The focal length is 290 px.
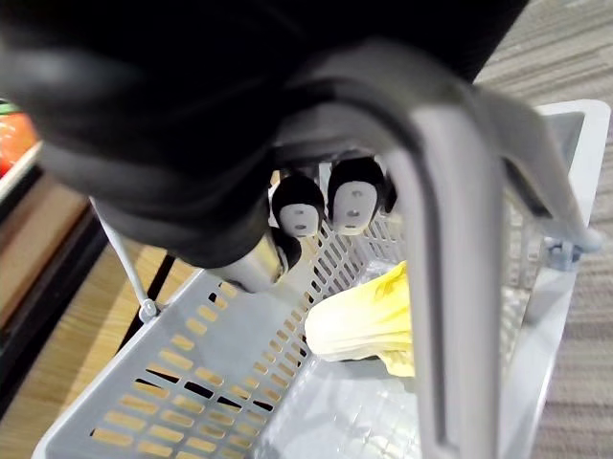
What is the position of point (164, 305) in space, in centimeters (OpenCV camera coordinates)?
(-11.5, 5.5, 24.6)

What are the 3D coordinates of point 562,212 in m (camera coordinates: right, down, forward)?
(0.084, -0.009, 0.092)

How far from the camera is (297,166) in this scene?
7.3 cm

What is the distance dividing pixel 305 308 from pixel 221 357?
0.11 m

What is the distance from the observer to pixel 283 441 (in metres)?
0.32

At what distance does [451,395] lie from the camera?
64 mm

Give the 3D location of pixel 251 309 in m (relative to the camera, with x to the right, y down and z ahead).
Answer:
(-0.049, 0.071, 0.297)

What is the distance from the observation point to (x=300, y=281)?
13.20 inches

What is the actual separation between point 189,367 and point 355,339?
158 mm

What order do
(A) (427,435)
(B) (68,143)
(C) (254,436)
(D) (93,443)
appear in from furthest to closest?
(C) (254,436), (D) (93,443), (A) (427,435), (B) (68,143)

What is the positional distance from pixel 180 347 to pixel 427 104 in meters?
0.27

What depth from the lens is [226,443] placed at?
0.954 ft

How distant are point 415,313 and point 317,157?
1.61 inches

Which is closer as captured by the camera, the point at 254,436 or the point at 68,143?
the point at 68,143

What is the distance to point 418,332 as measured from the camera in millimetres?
63

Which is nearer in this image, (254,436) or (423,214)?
(423,214)

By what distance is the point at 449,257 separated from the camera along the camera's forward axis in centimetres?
5.3

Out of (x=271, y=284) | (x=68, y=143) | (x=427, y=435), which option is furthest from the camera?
(x=271, y=284)

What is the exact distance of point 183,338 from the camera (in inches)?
9.92

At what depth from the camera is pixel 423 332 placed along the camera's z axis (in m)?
0.06

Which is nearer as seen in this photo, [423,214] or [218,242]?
[423,214]

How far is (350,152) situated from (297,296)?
10.47 inches

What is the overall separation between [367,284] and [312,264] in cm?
7.5
